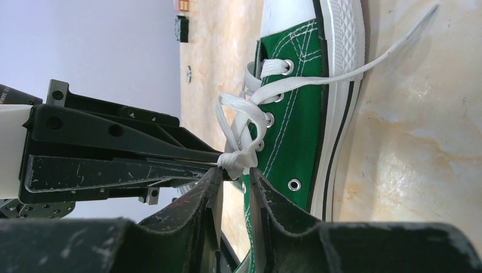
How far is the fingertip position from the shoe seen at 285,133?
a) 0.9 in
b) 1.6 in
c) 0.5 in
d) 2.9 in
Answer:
b
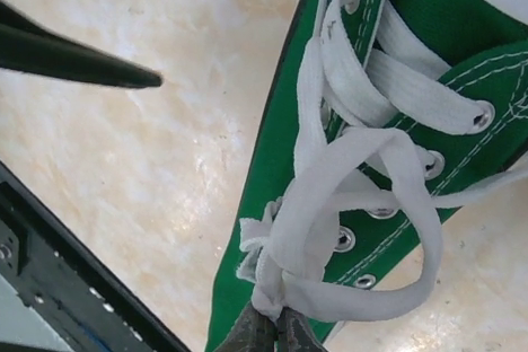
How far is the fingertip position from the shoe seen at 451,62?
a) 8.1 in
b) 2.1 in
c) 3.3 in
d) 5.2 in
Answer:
c
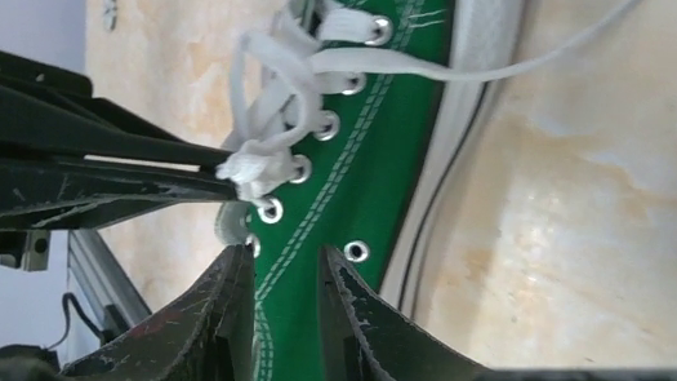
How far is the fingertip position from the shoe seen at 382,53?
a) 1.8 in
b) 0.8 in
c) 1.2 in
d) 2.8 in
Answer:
d
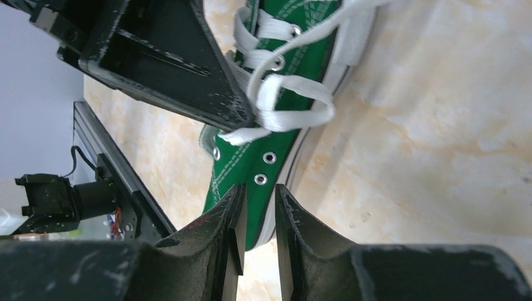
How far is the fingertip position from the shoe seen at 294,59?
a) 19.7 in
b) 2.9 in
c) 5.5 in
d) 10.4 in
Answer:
b
